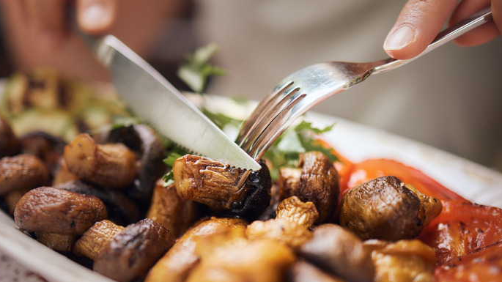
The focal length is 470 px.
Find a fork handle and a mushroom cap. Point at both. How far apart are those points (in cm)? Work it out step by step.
Fork handle: pixel (444, 36), depth ≈ 20.9 cm
Mushroom cap: pixel (58, 211), depth ≈ 18.3 cm
Offset in the image plane ≈ 17.7 cm
Depth offset = 20.9 - 18.3 = 2.6 cm
Distance = sqrt(offset in the image plane^2 + depth offset^2) = sqrt(17.7^2 + 2.6^2) = 17.9 cm
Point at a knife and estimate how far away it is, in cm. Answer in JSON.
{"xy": [165, 105], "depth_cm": 23.1}
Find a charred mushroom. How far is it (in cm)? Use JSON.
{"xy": [185, 258], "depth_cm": 16.5}
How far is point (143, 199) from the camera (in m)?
0.220
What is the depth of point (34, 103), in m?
0.330
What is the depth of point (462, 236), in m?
0.196
